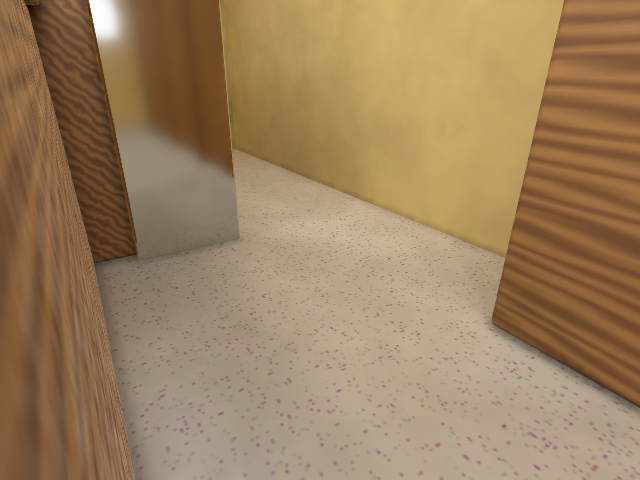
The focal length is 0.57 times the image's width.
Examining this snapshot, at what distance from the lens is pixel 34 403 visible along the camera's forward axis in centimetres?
16.1

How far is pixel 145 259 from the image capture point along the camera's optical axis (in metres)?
1.760

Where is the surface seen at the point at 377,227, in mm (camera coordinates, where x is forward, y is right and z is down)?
(2167, 335, -73)

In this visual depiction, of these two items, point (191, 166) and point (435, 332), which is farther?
point (191, 166)

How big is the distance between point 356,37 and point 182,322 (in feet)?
6.634

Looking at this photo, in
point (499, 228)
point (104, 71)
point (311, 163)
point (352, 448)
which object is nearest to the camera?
point (352, 448)

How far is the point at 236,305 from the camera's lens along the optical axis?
4.621 feet

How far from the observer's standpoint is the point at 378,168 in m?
2.441

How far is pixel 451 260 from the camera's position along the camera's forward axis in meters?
1.776

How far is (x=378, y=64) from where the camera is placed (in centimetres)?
224.7

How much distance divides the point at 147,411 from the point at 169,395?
65 millimetres

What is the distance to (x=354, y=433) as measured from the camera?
0.902 m

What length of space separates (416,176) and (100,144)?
63.34 inches

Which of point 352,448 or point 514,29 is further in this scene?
point 514,29

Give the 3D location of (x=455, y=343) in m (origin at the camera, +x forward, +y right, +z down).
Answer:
(1.215, 0.442, 0.338)

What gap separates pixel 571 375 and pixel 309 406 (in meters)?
0.771

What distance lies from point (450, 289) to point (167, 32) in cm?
155.1

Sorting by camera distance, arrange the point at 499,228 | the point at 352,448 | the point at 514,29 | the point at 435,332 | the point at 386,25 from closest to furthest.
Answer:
the point at 352,448
the point at 435,332
the point at 514,29
the point at 499,228
the point at 386,25

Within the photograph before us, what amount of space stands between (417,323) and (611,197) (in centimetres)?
67.5

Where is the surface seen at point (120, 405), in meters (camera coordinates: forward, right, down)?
(0.898, -0.482, 0.399)

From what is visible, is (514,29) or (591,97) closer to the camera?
(591,97)

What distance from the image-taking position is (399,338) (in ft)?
4.056

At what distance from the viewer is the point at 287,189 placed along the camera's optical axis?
2.900 m
